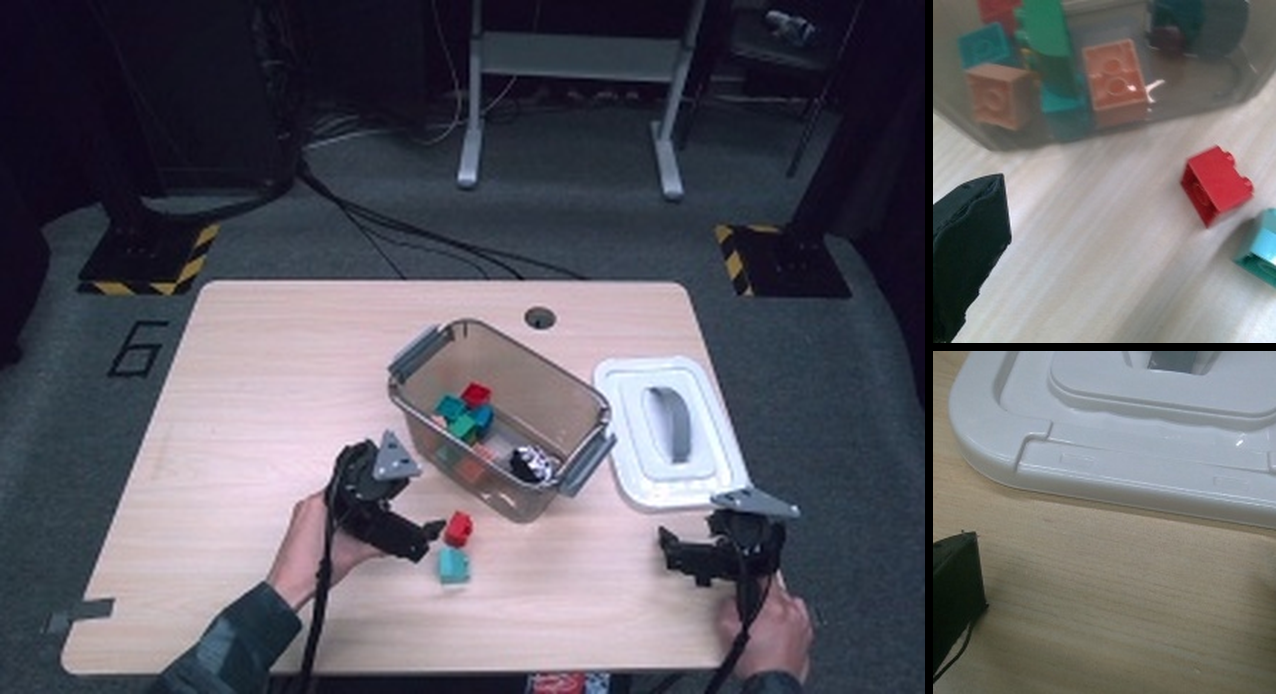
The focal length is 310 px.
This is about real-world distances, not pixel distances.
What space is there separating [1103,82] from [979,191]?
0.087m

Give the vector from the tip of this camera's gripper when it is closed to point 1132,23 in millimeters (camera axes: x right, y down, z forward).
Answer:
(-6, -63, 3)

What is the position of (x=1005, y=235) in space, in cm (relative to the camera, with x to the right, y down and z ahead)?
(-2.8, 1.8, 9.1)

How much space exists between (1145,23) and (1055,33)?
0.112ft

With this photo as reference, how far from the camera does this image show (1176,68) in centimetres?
14.8

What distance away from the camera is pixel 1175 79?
0.156 metres

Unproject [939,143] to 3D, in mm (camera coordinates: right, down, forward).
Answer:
(-111, -19, 215)

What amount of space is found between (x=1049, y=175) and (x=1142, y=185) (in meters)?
0.058

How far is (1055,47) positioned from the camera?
0.121m

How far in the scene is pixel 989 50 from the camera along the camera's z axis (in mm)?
117

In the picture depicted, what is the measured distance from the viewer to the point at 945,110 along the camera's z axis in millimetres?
154

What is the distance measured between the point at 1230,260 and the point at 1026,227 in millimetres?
116

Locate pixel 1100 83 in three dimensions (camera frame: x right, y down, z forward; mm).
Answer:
(-1, -42, 148)

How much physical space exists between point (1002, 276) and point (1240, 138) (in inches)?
6.45

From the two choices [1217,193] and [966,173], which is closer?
[1217,193]

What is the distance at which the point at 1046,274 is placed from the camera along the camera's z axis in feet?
0.563

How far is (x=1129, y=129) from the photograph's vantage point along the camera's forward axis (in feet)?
0.666

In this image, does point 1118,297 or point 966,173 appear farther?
point 966,173

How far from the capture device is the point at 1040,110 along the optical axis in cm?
16.5

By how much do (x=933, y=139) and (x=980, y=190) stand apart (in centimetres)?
16.1

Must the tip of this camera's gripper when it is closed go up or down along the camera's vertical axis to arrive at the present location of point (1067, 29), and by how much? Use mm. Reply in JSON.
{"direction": "up", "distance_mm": 59}

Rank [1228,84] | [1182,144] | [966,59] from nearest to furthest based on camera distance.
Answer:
1. [966,59]
2. [1228,84]
3. [1182,144]

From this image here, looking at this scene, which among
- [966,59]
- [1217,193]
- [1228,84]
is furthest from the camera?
[1228,84]

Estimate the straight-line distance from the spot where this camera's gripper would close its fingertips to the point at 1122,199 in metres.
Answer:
0.072

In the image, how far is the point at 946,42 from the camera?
0.111 m

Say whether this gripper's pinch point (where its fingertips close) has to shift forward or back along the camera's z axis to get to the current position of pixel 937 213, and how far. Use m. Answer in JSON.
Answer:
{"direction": "back", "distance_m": 0.041}

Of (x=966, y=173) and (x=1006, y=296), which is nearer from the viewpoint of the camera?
(x=1006, y=296)
